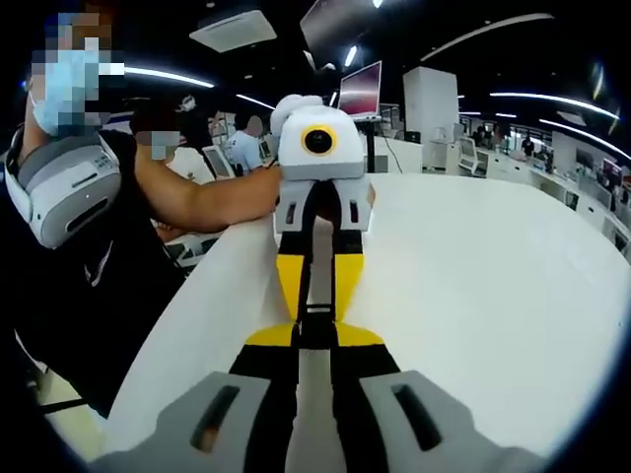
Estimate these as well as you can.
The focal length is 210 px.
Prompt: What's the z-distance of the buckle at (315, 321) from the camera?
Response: The range from the camera to the buckle at (315, 321) is 129 mm.

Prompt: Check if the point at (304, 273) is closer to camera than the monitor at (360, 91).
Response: yes

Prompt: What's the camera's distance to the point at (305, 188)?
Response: The range from the camera to the point at (305, 188) is 196 mm.

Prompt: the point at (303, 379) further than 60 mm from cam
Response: yes

